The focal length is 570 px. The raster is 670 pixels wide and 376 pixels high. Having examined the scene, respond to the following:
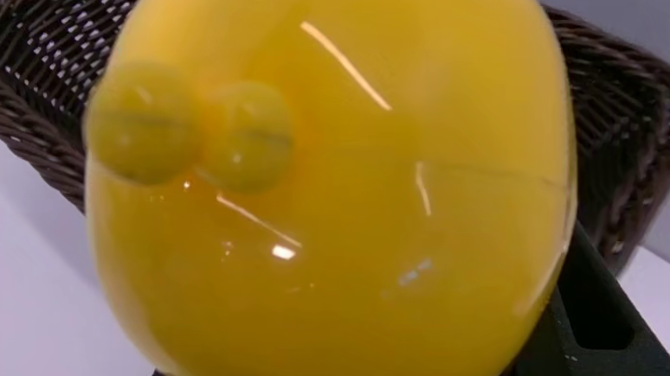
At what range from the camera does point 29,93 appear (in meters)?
0.279

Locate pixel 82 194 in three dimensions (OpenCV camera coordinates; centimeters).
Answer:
(-9.3, 0.2, 20.9)

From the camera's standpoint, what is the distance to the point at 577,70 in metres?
0.249

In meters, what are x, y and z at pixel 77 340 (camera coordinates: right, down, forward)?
(-0.125, 0.074, 0.272)

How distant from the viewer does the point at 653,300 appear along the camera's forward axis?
28.7 cm

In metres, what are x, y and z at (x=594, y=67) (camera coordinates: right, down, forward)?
(0.112, -0.052, 0.243)

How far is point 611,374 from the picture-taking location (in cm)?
8.4

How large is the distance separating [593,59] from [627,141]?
39 mm

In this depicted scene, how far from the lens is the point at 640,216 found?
0.625 ft

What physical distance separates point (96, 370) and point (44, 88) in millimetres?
144

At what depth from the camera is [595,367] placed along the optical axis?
3.35 inches

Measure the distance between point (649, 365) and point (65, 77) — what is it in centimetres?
30.1

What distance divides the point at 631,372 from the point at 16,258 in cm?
30.5

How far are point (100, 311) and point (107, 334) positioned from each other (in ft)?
0.044

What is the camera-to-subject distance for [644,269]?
0.973 ft

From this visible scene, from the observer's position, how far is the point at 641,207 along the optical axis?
0.193 m

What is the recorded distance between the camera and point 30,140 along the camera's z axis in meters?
0.224
